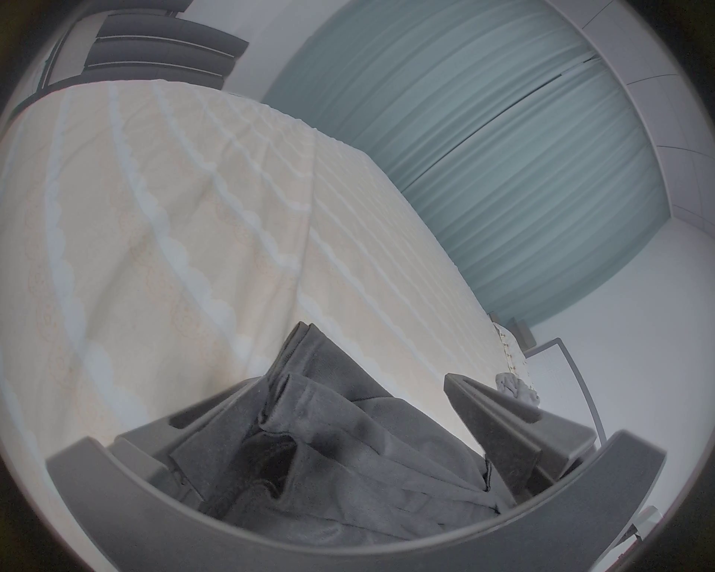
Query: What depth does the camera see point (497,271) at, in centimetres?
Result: 135.0 centimetres
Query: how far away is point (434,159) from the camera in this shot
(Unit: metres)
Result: 1.157 metres
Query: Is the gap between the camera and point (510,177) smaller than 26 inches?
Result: no
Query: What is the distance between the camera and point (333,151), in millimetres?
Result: 527 millimetres
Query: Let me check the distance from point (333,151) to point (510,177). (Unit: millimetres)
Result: 1297 millimetres
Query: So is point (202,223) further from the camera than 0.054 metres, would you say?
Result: yes
